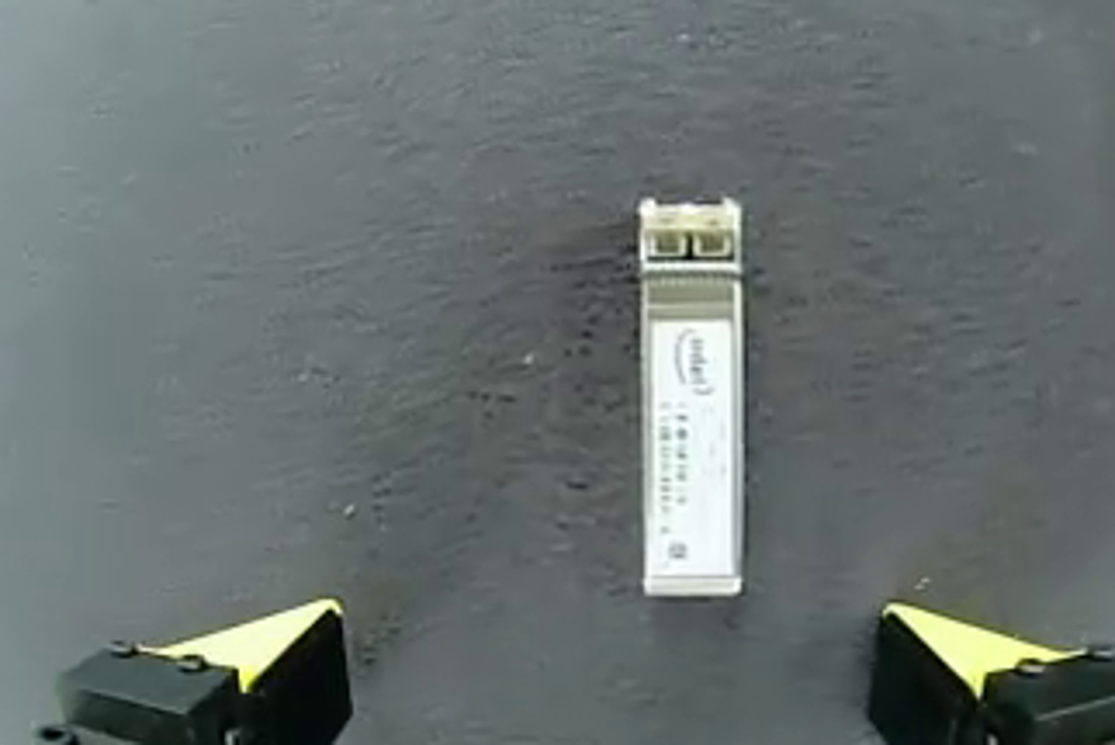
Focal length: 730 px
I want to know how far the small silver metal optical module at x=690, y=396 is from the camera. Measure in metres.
0.100
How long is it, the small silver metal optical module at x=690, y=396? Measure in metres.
0.056
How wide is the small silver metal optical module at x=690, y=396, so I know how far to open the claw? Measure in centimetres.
1.4
